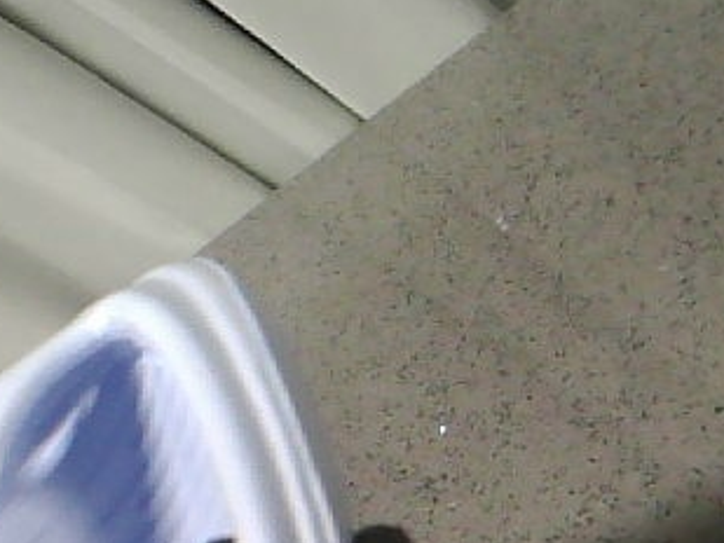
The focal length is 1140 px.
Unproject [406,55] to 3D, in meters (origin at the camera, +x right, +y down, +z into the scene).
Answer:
(0.023, -0.114, 0.610)

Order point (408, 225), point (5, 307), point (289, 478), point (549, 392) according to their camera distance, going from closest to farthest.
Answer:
1. point (289, 478)
2. point (549, 392)
3. point (408, 225)
4. point (5, 307)

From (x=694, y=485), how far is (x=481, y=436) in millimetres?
99

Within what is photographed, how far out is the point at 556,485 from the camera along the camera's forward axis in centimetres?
40.7

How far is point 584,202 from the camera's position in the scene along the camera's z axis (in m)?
0.474

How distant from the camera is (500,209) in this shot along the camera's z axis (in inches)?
20.16

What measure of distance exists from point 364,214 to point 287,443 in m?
0.484

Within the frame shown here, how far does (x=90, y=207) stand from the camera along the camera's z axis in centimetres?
69.7

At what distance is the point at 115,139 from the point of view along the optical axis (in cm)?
64.8

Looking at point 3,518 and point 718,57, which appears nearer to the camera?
point 3,518

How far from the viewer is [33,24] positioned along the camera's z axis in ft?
1.981

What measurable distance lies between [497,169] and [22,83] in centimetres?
26.7

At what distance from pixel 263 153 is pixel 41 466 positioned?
19.85 inches

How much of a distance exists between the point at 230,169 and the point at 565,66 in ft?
0.741

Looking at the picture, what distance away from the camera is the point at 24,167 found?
67.2cm

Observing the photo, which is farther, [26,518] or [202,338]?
[26,518]

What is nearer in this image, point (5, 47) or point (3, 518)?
point (3, 518)

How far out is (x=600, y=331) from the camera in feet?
1.410

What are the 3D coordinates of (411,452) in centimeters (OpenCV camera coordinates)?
(2.0, 7.5, 47.2)

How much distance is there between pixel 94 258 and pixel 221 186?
121 mm

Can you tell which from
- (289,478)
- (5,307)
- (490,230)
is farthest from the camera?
(5,307)

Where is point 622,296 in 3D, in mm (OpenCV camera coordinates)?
(97, 9, 432)

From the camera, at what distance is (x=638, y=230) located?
0.443m
